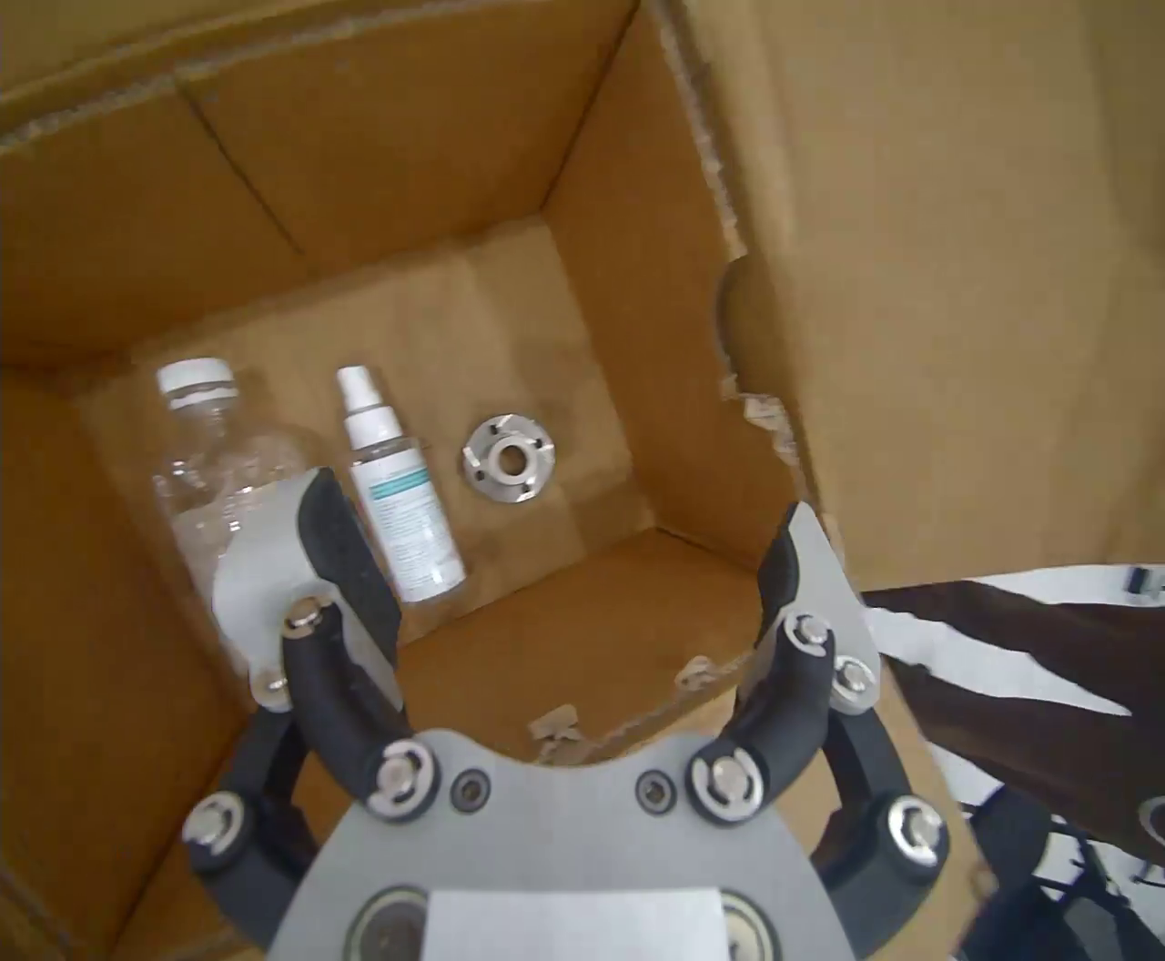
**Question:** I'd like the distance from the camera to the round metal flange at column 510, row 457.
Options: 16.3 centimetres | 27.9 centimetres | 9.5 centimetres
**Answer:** 27.9 centimetres

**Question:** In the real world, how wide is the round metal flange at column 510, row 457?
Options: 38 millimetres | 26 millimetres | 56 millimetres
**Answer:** 56 millimetres

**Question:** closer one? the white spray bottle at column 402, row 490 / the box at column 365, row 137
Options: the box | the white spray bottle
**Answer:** the box

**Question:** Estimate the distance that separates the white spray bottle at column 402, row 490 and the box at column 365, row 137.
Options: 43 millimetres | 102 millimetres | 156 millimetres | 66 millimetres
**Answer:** 156 millimetres

